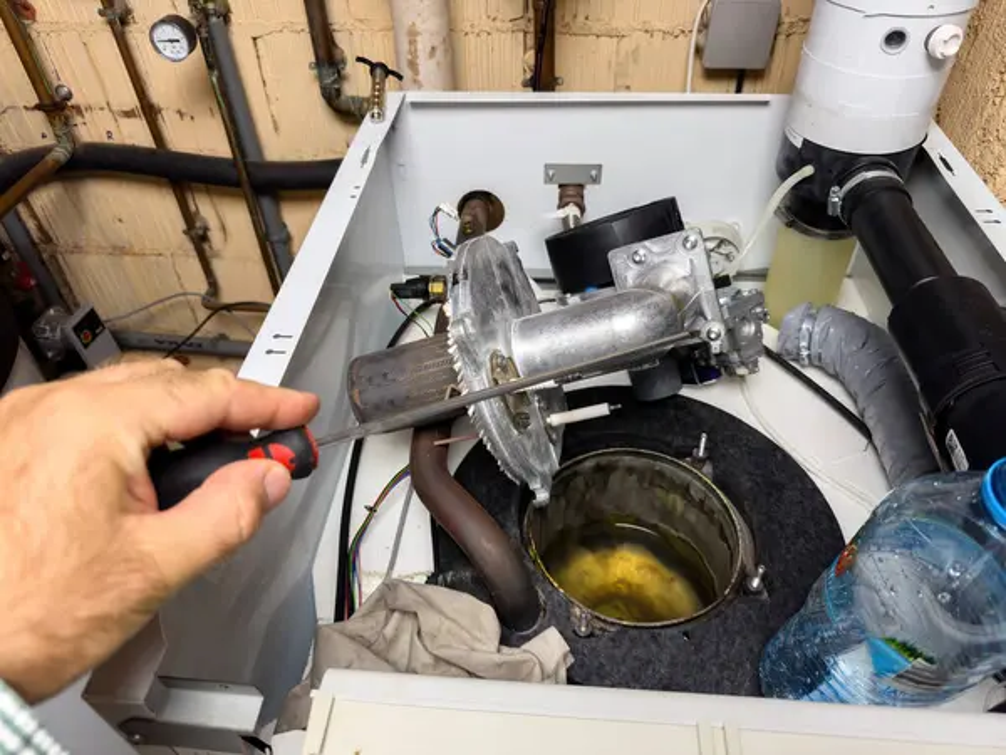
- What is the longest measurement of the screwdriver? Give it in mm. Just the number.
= 267
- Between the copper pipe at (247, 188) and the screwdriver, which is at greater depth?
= copper pipe
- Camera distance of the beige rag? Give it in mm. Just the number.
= 568
